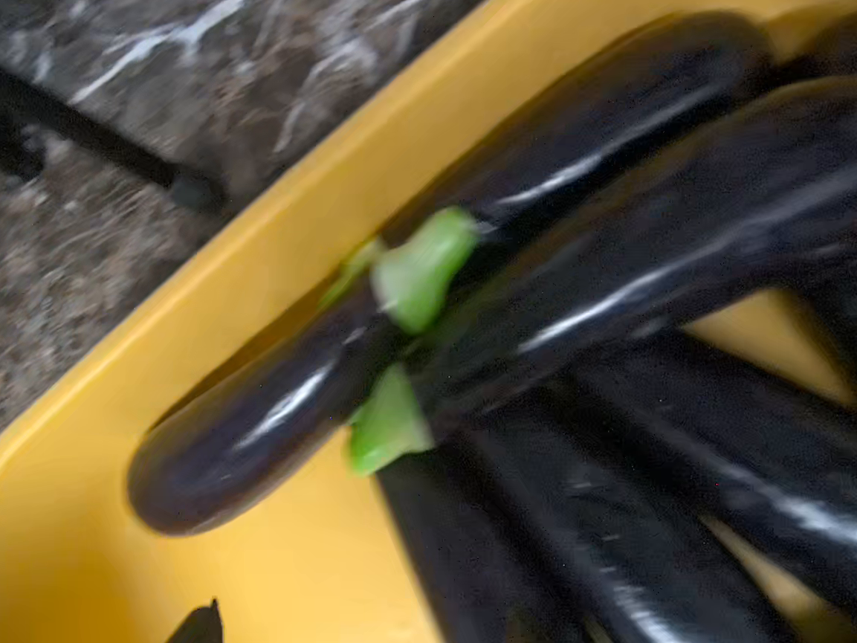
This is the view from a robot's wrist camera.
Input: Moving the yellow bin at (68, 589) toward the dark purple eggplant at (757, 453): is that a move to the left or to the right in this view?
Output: Right
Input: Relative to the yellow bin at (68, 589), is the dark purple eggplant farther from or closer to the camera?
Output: Closer
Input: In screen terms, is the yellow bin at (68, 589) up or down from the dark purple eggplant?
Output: Down
